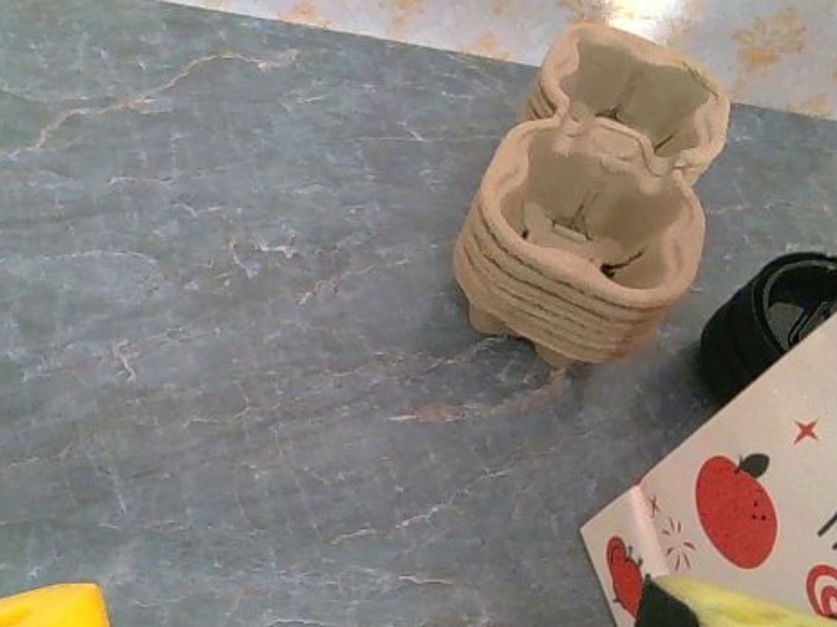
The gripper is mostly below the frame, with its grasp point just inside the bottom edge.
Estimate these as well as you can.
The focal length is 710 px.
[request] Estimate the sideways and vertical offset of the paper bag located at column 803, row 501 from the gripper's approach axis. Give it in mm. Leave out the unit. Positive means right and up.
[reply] 127, -56
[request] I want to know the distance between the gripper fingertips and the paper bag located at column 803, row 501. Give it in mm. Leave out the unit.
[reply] 170
